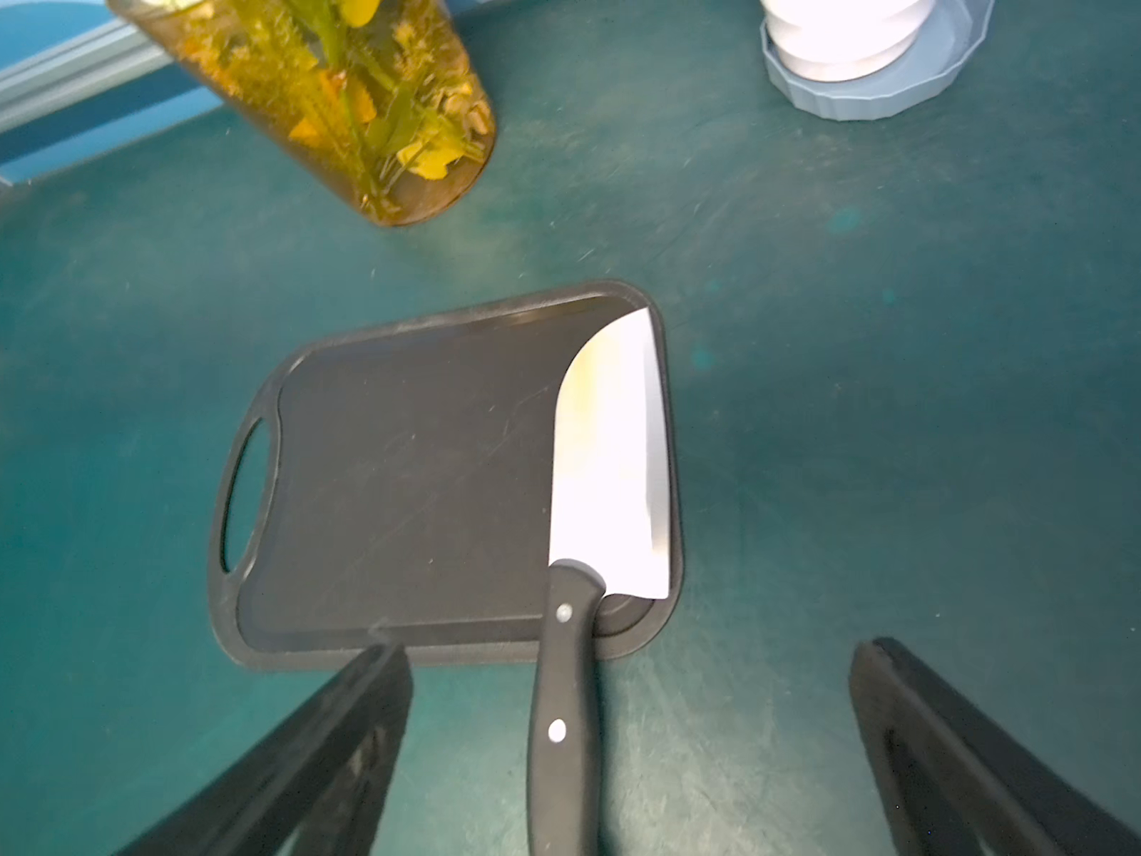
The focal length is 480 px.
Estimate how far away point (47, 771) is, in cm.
30.3
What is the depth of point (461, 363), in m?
0.33
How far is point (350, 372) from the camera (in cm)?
35.3
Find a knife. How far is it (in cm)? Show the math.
Location: (612, 515)
Edge pixels: (547, 579), (669, 588)
Apparent size = √((669 - 547)² + (588 - 579)²) = 122 px
Actual size ≈ 6.6 cm
Distance from the camera = focal length × actual size / apparent size = 480 × 6.6 / 122 = 26.0 cm
